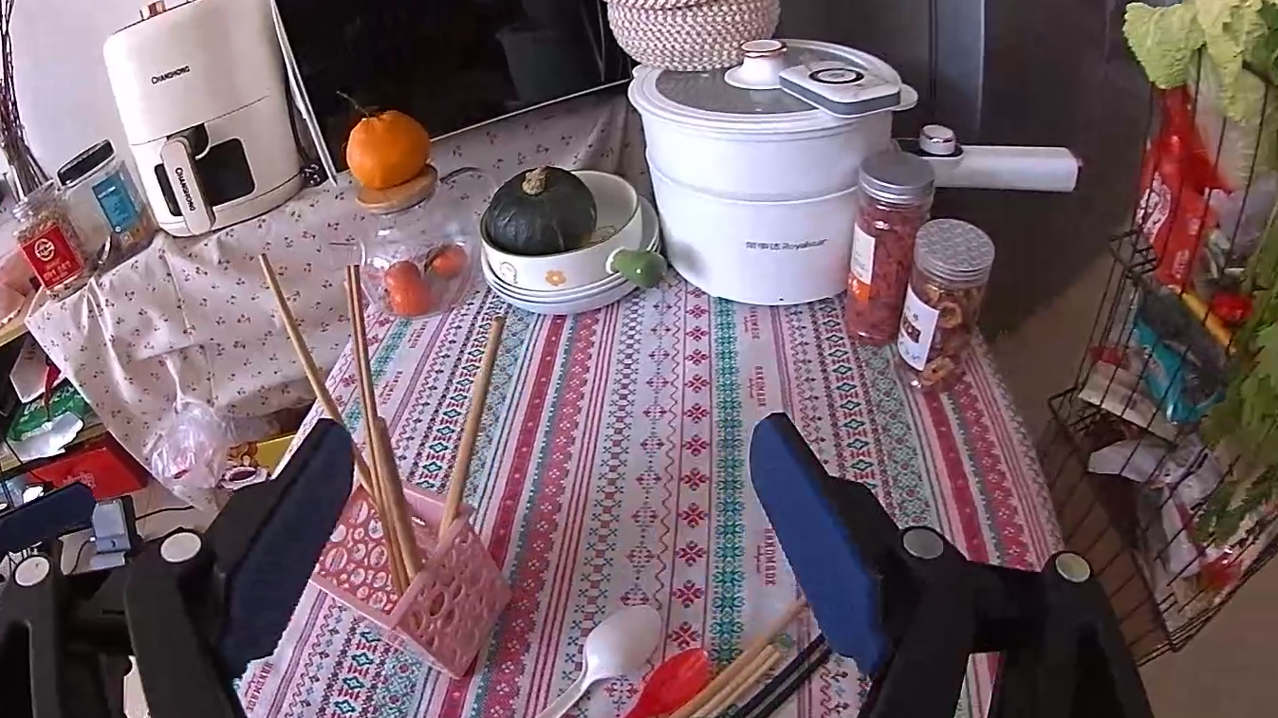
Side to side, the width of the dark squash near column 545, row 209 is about 10.3cm.
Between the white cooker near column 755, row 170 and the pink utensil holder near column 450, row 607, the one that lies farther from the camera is the white cooker.
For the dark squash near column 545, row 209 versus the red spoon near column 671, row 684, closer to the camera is the red spoon.
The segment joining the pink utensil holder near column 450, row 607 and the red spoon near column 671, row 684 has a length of 12.5cm.
